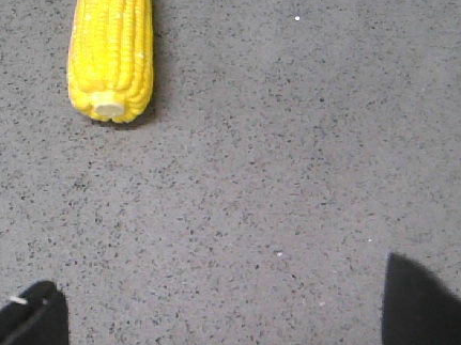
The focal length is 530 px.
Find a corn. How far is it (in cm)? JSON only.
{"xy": [111, 40], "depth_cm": 31.4}
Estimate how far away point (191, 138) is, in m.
0.333
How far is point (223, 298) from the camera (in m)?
0.277
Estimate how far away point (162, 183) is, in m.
0.313
